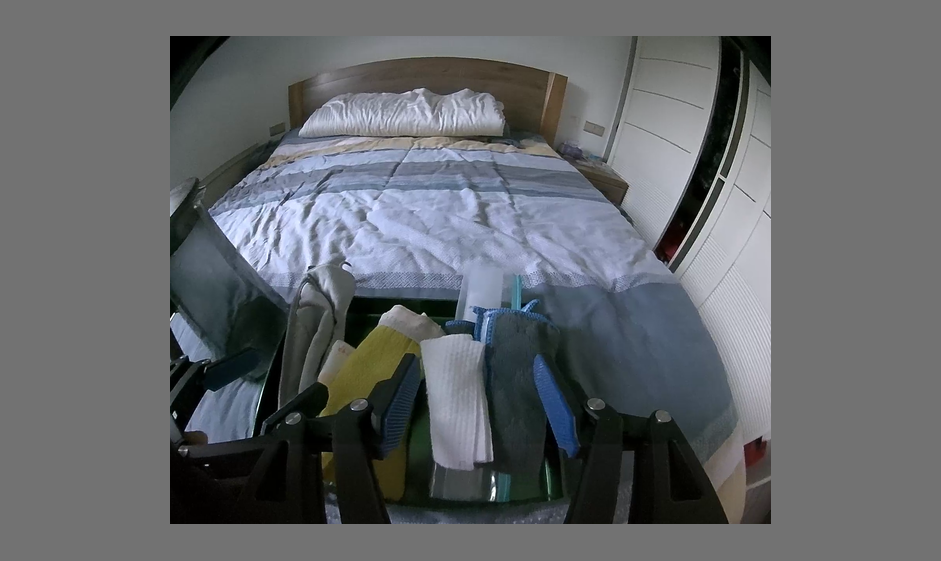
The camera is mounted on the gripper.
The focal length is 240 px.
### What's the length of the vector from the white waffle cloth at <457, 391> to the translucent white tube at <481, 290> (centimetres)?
13.7 cm

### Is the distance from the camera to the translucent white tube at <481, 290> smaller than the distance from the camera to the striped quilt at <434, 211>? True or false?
true

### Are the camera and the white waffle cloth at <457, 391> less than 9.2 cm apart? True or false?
false

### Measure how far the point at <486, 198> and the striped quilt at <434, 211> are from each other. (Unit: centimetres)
14.4 cm

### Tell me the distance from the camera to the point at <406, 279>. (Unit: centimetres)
33.7 cm

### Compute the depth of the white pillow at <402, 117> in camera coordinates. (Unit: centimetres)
90.8 cm

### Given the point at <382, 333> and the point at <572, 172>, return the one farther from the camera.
the point at <572, 172>

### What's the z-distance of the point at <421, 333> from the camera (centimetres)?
20.6 cm

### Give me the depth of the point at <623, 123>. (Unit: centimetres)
122.7 cm

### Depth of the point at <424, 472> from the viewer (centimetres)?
16.6 cm

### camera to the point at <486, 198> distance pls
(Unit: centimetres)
55.0 cm

